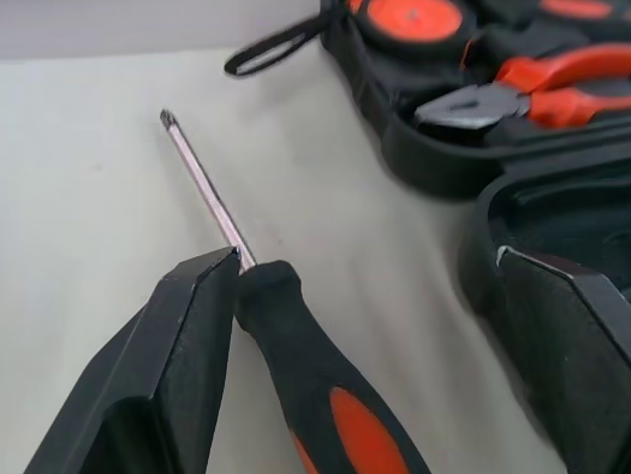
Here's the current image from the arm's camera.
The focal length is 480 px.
<question>Depth reading at the screwdriver near 315,389?
[1] 11.7 cm [2] 8.1 cm [3] 24.0 cm [4] 16.7 cm</question>
<answer>1</answer>
<question>Which has the lower depth value, point 304,414 or point 388,67?
[1] point 388,67 [2] point 304,414</question>
<answer>2</answer>
<question>Give me the depth of point 166,315.
[1] 12.5 cm [2] 2.2 cm [3] 3.9 cm [4] 7.0 cm</question>
<answer>4</answer>
